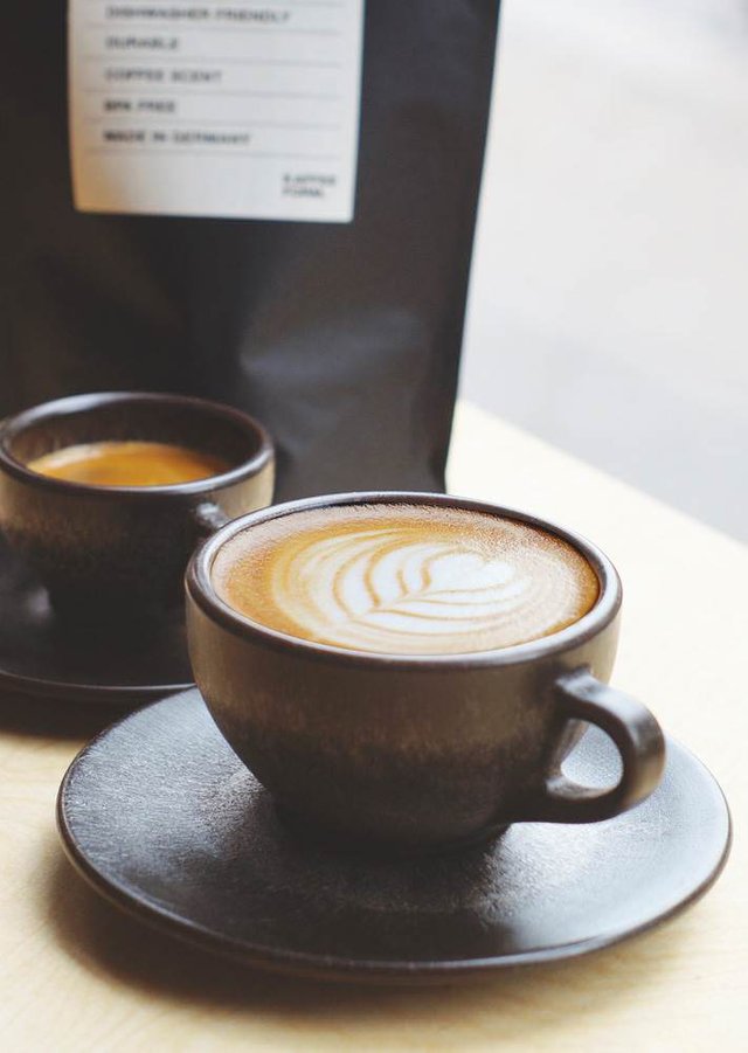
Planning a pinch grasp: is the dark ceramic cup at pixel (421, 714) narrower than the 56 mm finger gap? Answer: no
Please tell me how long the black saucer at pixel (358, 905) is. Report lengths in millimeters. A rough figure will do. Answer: 140
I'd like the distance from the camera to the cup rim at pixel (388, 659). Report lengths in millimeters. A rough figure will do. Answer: 441
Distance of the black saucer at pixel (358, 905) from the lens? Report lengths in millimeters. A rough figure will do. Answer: 454
